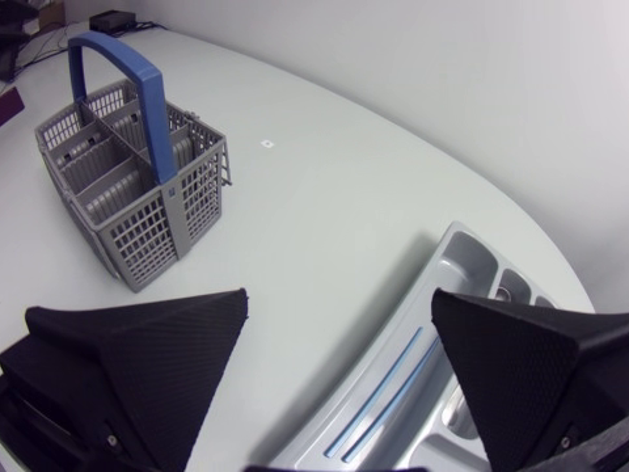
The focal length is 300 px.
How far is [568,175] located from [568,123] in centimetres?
11.4

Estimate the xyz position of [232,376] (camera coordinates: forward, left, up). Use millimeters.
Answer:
(249, 78, -131)

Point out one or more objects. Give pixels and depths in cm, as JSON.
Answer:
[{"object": "organizer", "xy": [461, 283], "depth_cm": 36.5}, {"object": "basket", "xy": [133, 171], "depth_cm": 24.5}]

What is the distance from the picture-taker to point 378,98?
59.0 cm

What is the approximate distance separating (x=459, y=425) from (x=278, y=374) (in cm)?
20.1

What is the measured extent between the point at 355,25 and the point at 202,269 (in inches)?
21.52

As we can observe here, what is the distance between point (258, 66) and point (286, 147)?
33.6 centimetres

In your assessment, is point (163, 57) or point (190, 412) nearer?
point (190, 412)

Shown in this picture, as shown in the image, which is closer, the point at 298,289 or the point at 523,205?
the point at 298,289

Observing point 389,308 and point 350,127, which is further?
point 350,127

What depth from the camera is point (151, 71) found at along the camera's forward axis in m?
0.151

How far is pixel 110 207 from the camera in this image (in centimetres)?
23.1

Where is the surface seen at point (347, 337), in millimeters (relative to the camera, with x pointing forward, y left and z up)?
(297, -33, -106)

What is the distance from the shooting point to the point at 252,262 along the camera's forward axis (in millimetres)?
326

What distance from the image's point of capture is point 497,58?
1.304ft

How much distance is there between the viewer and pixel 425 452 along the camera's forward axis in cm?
21.8

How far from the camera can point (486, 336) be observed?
7.0 cm

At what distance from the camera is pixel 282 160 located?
0.437 m
